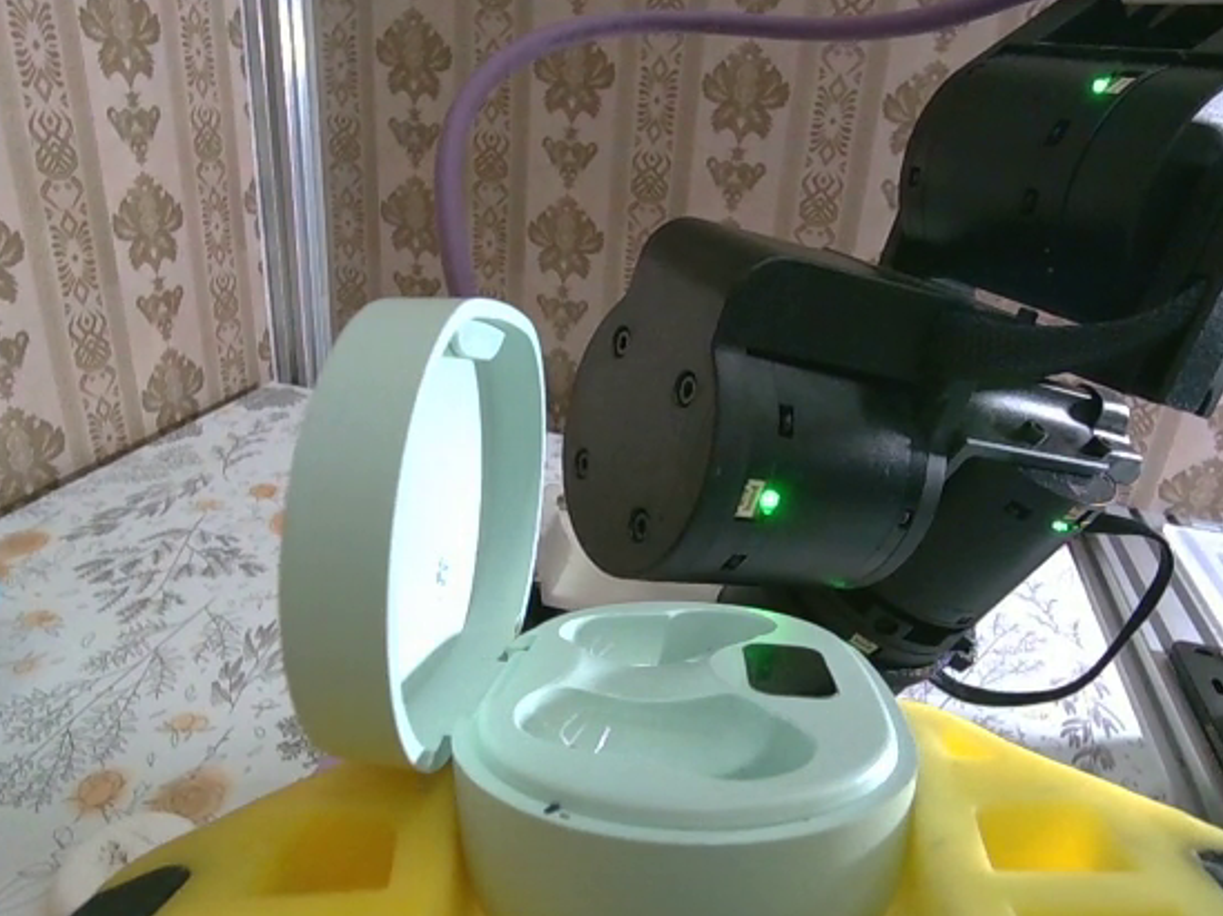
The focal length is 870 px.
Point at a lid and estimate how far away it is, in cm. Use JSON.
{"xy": [370, 500], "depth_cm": 5.6}
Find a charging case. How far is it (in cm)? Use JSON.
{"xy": [682, 776], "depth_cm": 6.2}
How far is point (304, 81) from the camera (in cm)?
73.9
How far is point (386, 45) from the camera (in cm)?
72.6
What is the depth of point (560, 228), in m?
0.752
